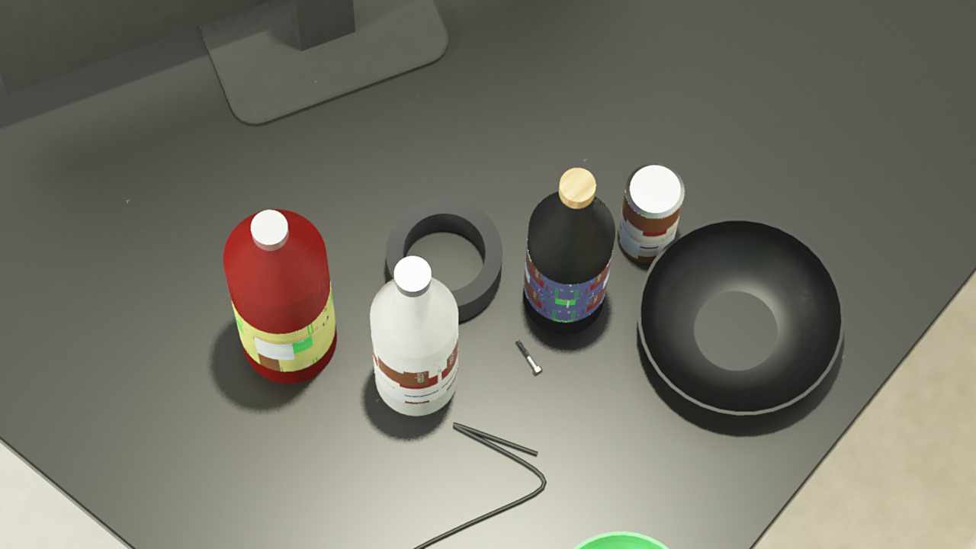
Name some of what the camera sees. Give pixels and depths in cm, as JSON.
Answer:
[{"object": "bottle", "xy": [568, 256], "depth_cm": 240.8}]

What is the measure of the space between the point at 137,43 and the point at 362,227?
270mm

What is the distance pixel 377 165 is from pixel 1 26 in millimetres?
398

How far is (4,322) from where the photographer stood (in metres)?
2.596

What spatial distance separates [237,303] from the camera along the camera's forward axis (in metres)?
2.401

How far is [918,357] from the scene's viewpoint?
139.85 inches

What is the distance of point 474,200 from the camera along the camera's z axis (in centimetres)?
264.0

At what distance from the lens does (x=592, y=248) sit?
2408mm

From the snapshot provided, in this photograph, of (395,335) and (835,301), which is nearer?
(395,335)

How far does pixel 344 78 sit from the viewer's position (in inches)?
104.98

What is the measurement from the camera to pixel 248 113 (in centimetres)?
265.4

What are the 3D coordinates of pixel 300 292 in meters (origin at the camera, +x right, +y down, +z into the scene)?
(-0.158, 0.015, 2.357)

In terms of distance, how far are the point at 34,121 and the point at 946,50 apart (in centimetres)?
87.6

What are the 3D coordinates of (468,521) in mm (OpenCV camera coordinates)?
(-18, 224, 2538)

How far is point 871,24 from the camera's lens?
8.866 ft

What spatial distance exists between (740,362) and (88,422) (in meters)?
0.604

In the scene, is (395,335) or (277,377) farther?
(277,377)
